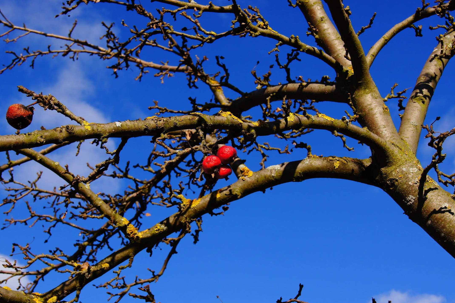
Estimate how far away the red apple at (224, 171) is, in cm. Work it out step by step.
Edge pixels: (214, 173), (231, 173)
Real size ≈ 13.8 cm
Size in the image = 231 - 214 = 17 px
Focal length ≈ 380 px
Depth = focal length · real size / size in the image = 380 · 13.8 / 17 = 308.5 cm
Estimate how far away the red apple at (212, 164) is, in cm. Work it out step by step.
Edge pixels: (211, 155), (211, 173)
Real size ≈ 14.4 cm
Size in the image = 173 - 155 = 18 px
Depth = focal length · real size / size in the image = 380 · 14.4 / 18 = 304.0 cm
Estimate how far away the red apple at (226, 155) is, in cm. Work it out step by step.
Edge pixels: (216, 154), (236, 154)
Real size ≈ 16.9 cm
Size in the image = 236 - 216 = 20 px
Depth = focal length · real size / size in the image = 380 · 16.9 / 20 = 321.1 cm
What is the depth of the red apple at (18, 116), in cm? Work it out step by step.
Edge pixels: (5, 116), (32, 116)
Real size ≈ 17.9 cm
Size in the image = 32 - 5 = 27 px
Depth = focal length · real size / size in the image = 380 · 17.9 / 27 = 251.9 cm
